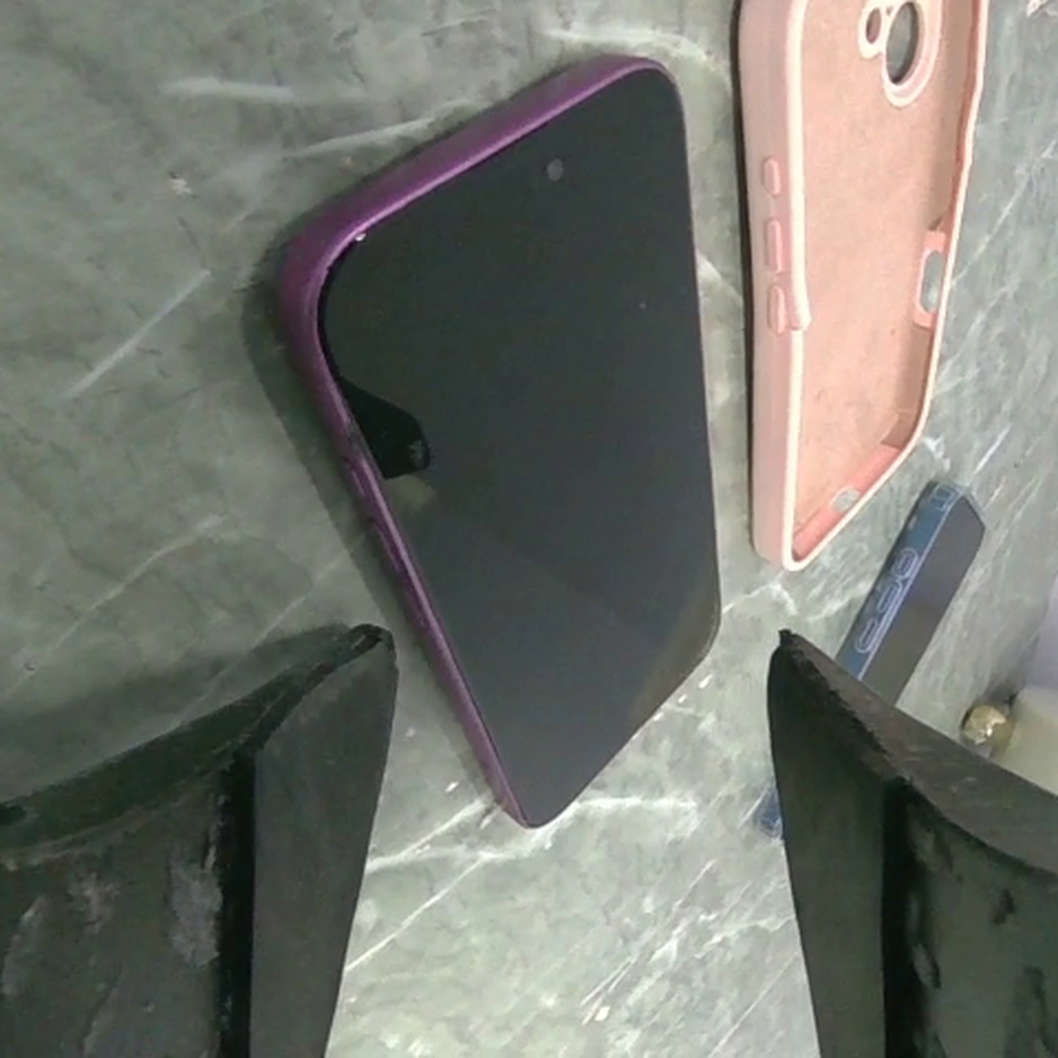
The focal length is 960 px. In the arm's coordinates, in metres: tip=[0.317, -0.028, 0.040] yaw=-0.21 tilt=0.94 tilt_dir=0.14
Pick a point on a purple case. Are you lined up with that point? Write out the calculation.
Purple case: at (521, 115)
Where the gripper would land, going straight down: (476, 590)
Error right in the image: about 0.015 m
Error up in the image: about 0.073 m
Image right, in the arm's axes = (cos(yaw), sin(yaw)) = (cos(-0.21), sin(-0.21)) = (0.978, -0.208)
Image up, in the arm's axes = (-sin(yaw), cos(yaw)) = (0.208, 0.978)
Move = error right * image right + error up * image up = 0.015 * (0.978, -0.208) + 0.073 * (0.208, 0.978) = (0.030, 0.068) m
Target = tip + move = (0.317, -0.028) + (0.030, 0.068) = (0.347, 0.040) m
Length of the move = sqrt(0.030^2 + 0.068^2) = 0.074 m
Lined up (within 0.02 m)? 0.074 >= 0.02, so no
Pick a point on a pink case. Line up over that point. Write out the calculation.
Pink case: at (858, 137)
Where the gripper would land, going straight down: (476, 590)
Error right in the image: about 0.115 m
Error up in the image: about 0.054 m
Image right, in the arm's axes = (cos(yaw), sin(yaw)) = (cos(-0.21), sin(-0.21)) = (0.978, -0.208)
Image up, in the arm's axes = (-sin(yaw), cos(yaw)) = (0.208, 0.978)
Move = error right * image right + error up * image up = 0.115 * (0.978, -0.208) + 0.054 * (0.208, 0.978) = (0.124, 0.029) m
Target = tip + move = (0.317, -0.028) + (0.124, 0.029) = (0.441, 0.001) m
Length of the move = sqrt(0.124^2 + 0.029^2) = 0.127 m
Lined up already (within 0.02 m)? 0.127 >= 0.02, so no
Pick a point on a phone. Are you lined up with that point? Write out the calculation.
Phone: at (488, 276)
Where the gripper would land, going straight down: (476, 590)
Error right in the image: about 0.006 m
Error up in the image: about 0.052 m
Image right, in the arm's axes = (cos(yaw), sin(yaw)) = (cos(-0.21), sin(-0.21)) = (0.978, -0.208)
Image up, in the arm's axes = (-sin(yaw), cos(yaw)) = (0.208, 0.978)
Move = error right * image right + error up * image up = 0.006 * (0.978, -0.208) + 0.052 * (0.208, 0.978) = (0.017, 0.050) m
Target = tip + move = (0.317, -0.028) + (0.017, 0.050) = (0.334, 0.022) m
Length of the move = sqrt(0.017^2 + 0.050^2) = 0.053 m
Lined up (within 0.02 m)? 0.053 >= 0.02, so no
